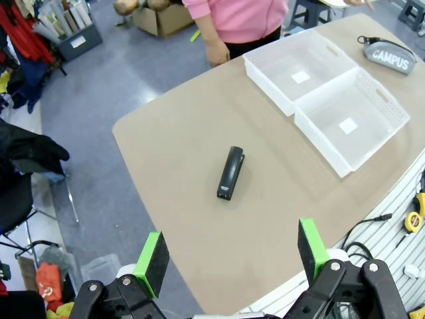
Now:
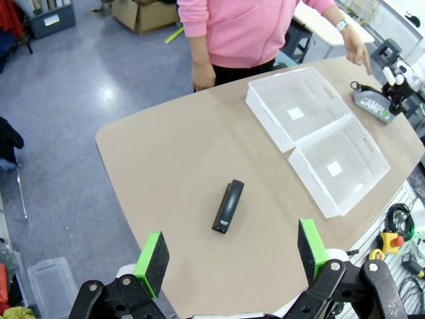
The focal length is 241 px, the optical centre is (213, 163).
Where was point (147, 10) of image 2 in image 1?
[165, 14]
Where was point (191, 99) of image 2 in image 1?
[194, 82]
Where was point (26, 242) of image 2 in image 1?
[79, 243]
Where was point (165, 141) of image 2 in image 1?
[172, 122]
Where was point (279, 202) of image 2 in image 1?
[287, 165]
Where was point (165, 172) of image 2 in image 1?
[172, 150]
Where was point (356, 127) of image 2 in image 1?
[367, 80]
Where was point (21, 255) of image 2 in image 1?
[75, 256]
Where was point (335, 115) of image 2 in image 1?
[342, 72]
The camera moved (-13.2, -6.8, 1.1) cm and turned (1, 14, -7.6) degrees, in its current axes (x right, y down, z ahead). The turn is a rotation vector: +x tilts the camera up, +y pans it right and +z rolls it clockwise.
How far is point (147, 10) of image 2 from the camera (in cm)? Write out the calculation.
Same point in image 1: (165, 14)
Lens distortion: too large to triangulate
Estimated depth ~ 183.0 cm
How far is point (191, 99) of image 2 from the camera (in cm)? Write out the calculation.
Same point in image 1: (194, 82)
Lens distortion: small
Corrected for the turn = (194, 82) rotated by (-1, -14, 7.6) degrees = (144, 77)
Parallax in x = 144 - 191 = -47 px
Pixels from centre = 144 - 213 = -69 px
Depth = (focal length * move right - pixels from centre * move ahead) / parallax = (241 * (-13.2) - (-69) * 1.1) / (-47) = (-3181.2 - (-75.9)) / (-47) = -3105.3 / (-47) = 66.1 cm
